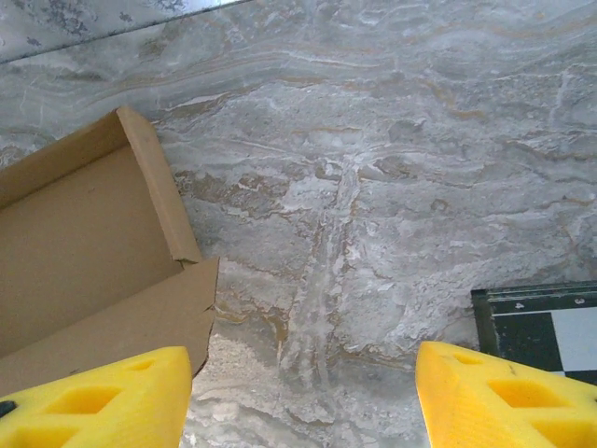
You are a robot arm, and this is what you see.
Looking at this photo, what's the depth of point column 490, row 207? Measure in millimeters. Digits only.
315
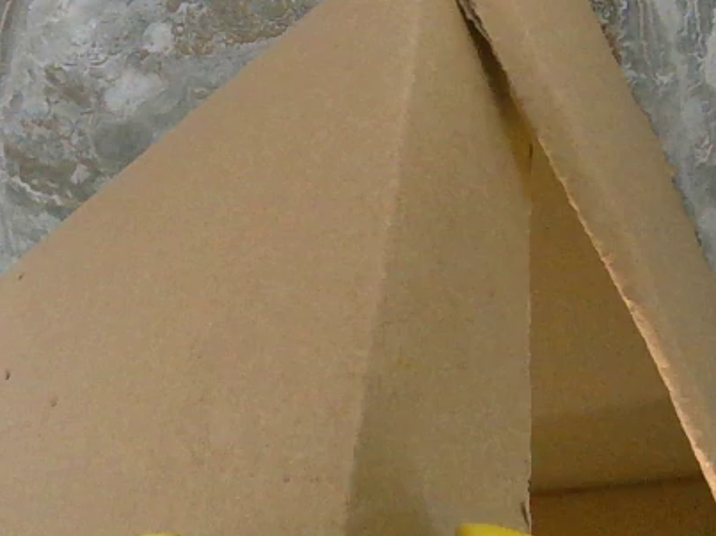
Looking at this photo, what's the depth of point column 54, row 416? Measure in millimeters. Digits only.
156
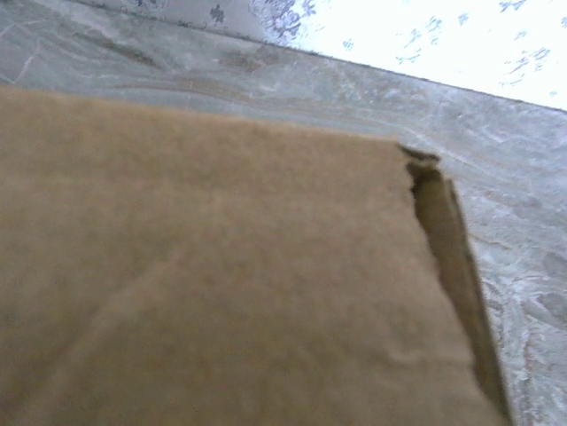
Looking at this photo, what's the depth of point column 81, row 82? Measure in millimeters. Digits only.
231
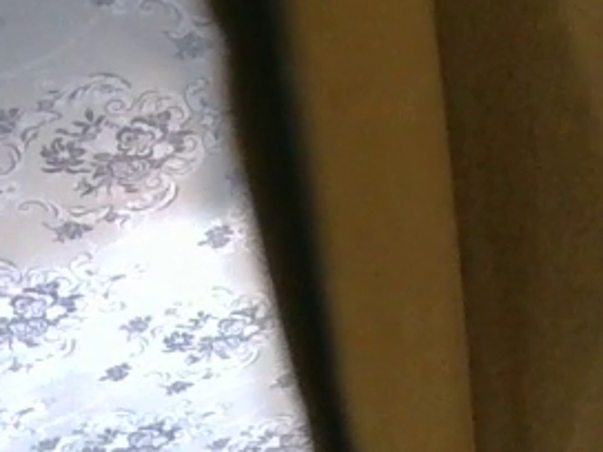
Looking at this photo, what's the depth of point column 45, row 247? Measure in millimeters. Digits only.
339
